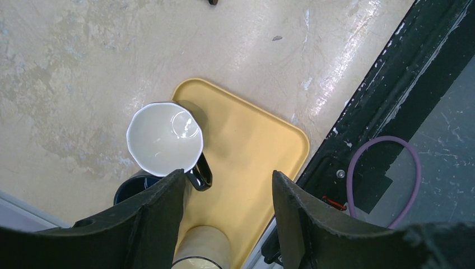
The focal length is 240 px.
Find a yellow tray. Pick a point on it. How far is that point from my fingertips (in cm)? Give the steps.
Where the fingertips would meet: pixel (228, 176), depth ≈ 14.8 cm
Yellow tray: pixel (252, 140), depth ≈ 37.3 cm
Ahead = object depth - fingertip depth = 37.3 - 14.8 = 22.5 cm
Right of the fingertips ≈ 2.5 cm
Down from the fingertips ≈ -1.8 cm
Straight-line distance = √(ahead² + right² + down²) = √(22.5² + 2.5² + (-1.8)²) = 22.7 cm
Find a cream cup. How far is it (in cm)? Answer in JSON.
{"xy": [205, 249], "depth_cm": 33.4}
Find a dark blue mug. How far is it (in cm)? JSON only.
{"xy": [131, 188], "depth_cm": 31.4}
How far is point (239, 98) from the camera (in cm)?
35.1
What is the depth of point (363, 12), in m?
0.337
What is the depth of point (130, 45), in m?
0.350
